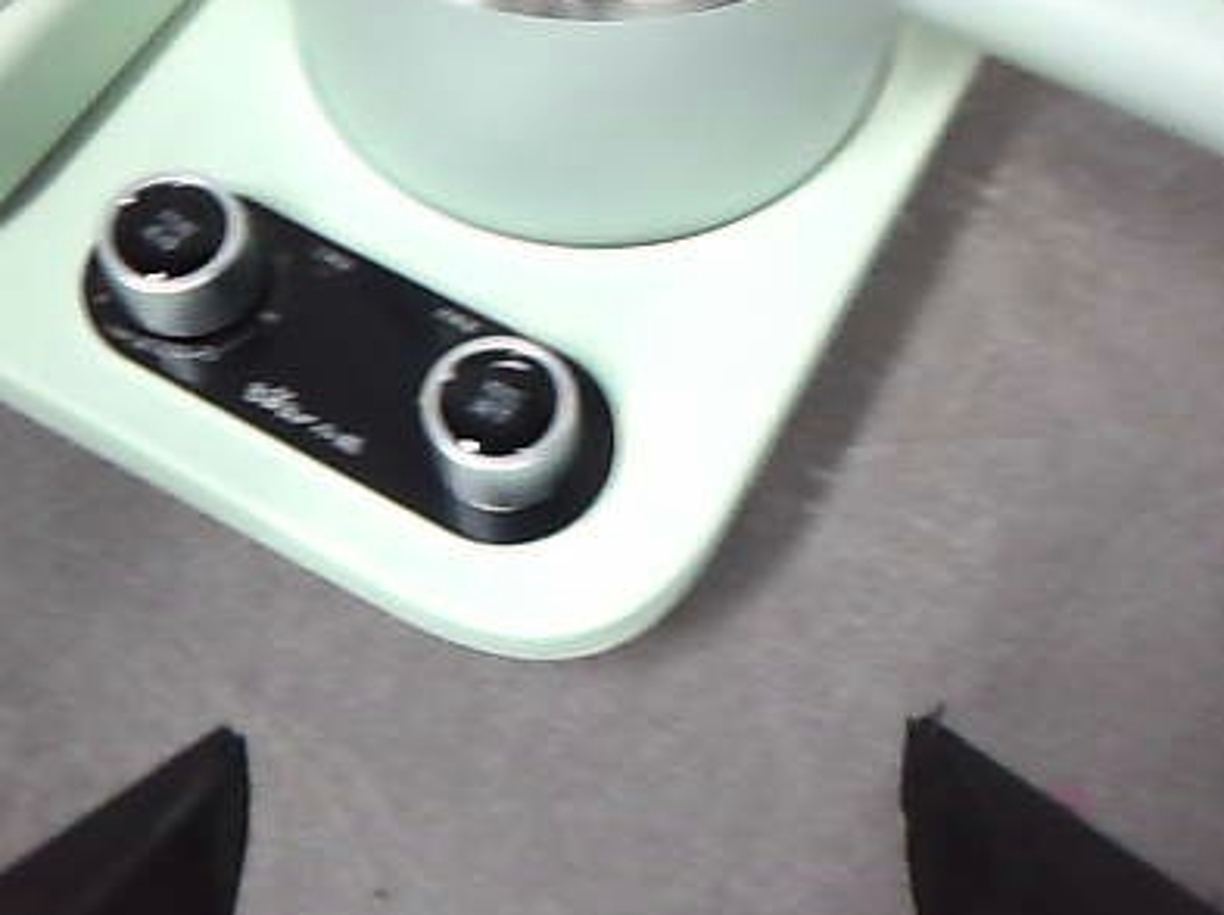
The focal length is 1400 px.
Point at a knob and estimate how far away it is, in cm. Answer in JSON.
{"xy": [179, 250], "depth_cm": 31.2}
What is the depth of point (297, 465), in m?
0.310
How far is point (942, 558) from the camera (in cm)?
36.0
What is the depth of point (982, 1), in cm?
29.5
